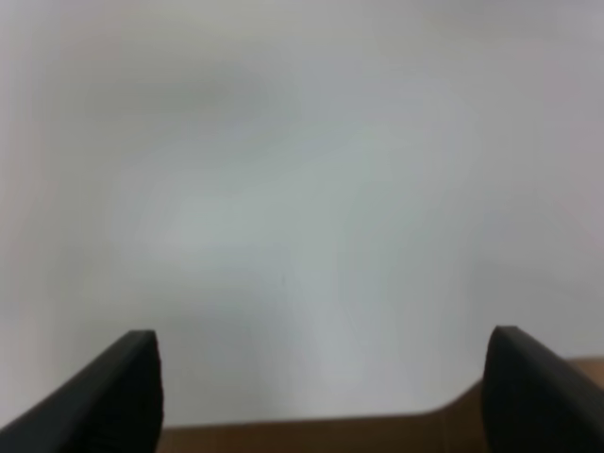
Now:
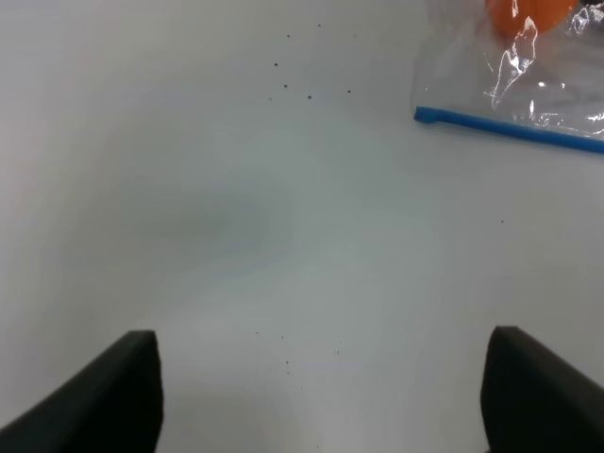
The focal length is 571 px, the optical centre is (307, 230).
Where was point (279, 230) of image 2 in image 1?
[273, 128]
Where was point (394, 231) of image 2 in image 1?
[399, 128]
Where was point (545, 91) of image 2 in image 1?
out of view
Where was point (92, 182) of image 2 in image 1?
[61, 72]
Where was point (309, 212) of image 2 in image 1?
[305, 107]
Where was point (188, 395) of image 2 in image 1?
[181, 309]
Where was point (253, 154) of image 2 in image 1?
[241, 36]
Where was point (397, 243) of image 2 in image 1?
[403, 143]
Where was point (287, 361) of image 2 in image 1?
[284, 273]
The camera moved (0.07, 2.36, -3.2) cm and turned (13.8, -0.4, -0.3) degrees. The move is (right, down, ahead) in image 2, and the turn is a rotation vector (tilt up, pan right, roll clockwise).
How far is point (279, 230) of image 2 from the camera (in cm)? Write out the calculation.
In image 1: (273, 128)
Lens distortion: small
With the camera's turn undone = (273, 128) rotated by (-13.8, 0.4, 0.3) degrees = (278, 266)
Parallax in y = 266 - 230 = 36 px
Pixels from centre = 266 - 230 = 36 px
Depth = (focal length * move down - pixels from centre * move ahead) / parallax = (571 * 2.36 - 36 * (-3.2)) / 36 = (1347.56 - (-115.2)) / 36 = 1462.76 / 36 = 40.6 cm
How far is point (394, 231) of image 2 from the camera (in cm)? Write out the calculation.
In image 1: (399, 128)
Lens distortion: small
With the camera's turn undone = (399, 128) rotated by (-13.8, 0.4, 0.3) degrees = (402, 267)
Parallax in y = 267 - 231 = 36 px
Pixels from centre = 267 - 230 = 37 px
Depth = (focal length * move down - pixels from centre * move ahead) / parallax = (571 * 2.36 - 37 * (-3.2)) / 36 = (1347.56 - (-118.4)) / 36 = 1465.96 / 36 = 40.7 cm
